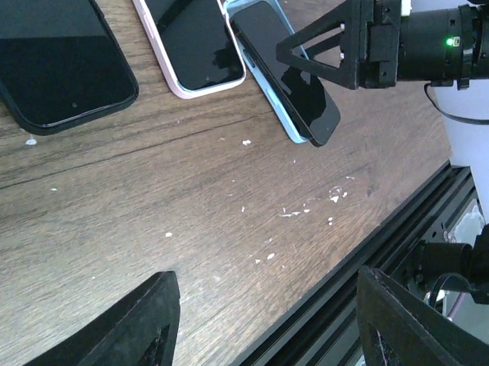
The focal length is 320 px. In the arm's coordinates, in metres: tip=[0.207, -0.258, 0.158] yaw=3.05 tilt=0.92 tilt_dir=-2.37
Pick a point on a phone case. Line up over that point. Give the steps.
Phone case: pixel (239, 2)
Spot straight below the gripper: (117, 265)
Offset right in the image ≈ 0.088 m
Offset up in the image ≈ 0.237 m
Image right, in the arm's axes = (cos(yaw), sin(yaw)) = (cos(3.05), sin(3.05)) = (-0.996, 0.091)
Image up, in the arm's axes = (-sin(yaw), cos(yaw)) = (-0.091, -0.996)
Move = offset right × image right + offset up × image up = 0.088 × (-0.996, 0.091) + 0.237 × (-0.091, -0.996) = (-0.109, -0.228) m
Target = tip + move = (0.207, -0.258) + (-0.109, -0.228) = (0.098, -0.486) m
Length of the move = √((-0.109)² + (-0.228)²) = 0.253 m
Lined up already (within 0.02 m)? 0.253 ≥ 0.02, so no
